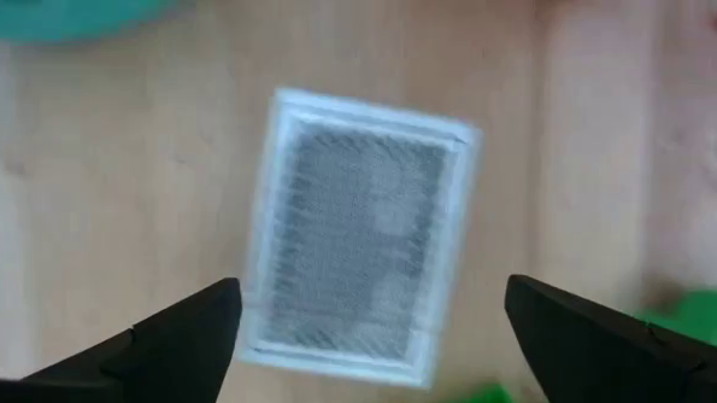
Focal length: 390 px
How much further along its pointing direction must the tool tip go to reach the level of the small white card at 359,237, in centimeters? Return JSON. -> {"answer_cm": 4.2}
